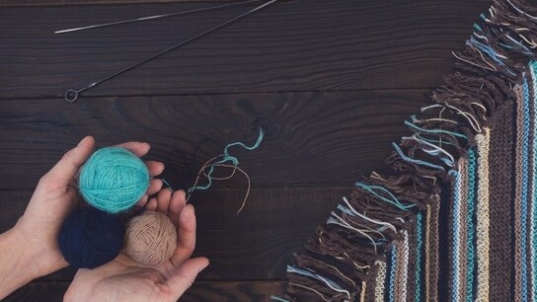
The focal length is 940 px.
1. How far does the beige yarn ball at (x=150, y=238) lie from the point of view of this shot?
0.970 meters
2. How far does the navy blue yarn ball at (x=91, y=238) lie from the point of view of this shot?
0.952 meters
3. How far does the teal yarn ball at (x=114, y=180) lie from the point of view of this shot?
0.959 meters
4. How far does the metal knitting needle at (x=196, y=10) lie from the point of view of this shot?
1.055 meters
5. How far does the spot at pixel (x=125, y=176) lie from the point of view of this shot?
0.963 meters
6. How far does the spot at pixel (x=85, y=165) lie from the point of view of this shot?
0.976 meters
